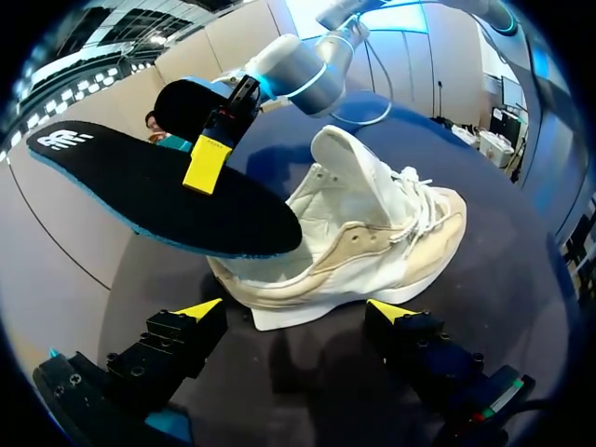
- For the point at 264,179 and the insole seen at 157,191, which is farther from the camera?
= point at 264,179
- how far apart the shoe seen at 372,242 and the insole seen at 157,191
[centimetres] Number only.
= 13.7
- How much farther than the point at 206,279 is the point at 390,130 from the camera, in centimetres? Number only.
= 15.3
- Tell me the distance from the viewpoint to the shoe seen at 372,242. [centimetres] Number only.
= 12.4
- Is the point at 365,386 more than 8 centimetres from where the picture was taken? Write 1 for yes and 0 for no.
= 1
- From the point at 264,179, how far is the point at 217,112, in centimetres? Number only.
= 25.2
